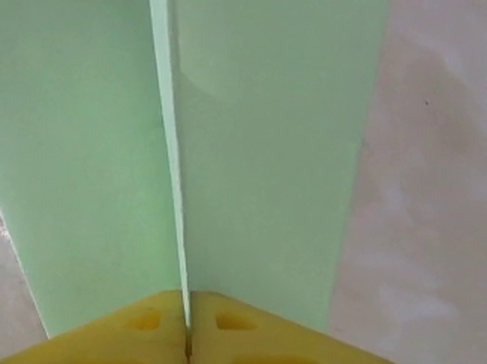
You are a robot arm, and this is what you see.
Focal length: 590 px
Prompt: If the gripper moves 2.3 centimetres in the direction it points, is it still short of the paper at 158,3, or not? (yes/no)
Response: yes

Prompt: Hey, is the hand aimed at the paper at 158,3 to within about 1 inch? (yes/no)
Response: no

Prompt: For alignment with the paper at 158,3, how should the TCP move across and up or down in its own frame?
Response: 0.6 centimetres to the left, 3.5 centimetres up

